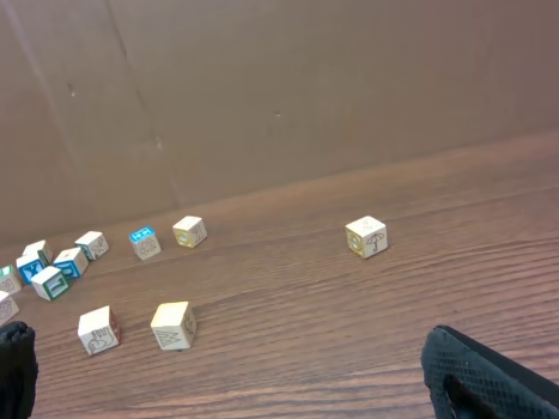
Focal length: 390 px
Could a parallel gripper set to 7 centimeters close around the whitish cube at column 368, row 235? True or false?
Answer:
True
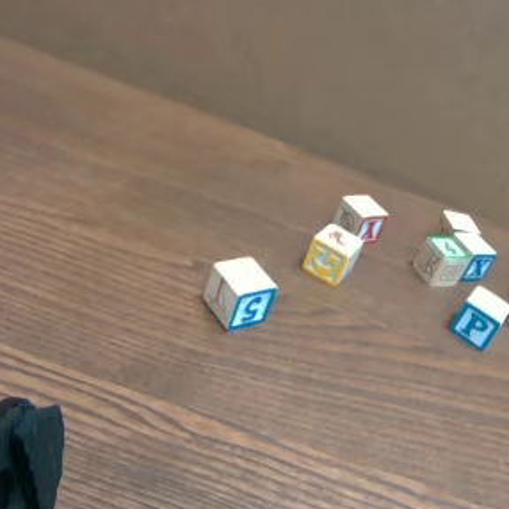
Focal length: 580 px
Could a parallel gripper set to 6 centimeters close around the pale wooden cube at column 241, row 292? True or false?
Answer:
True
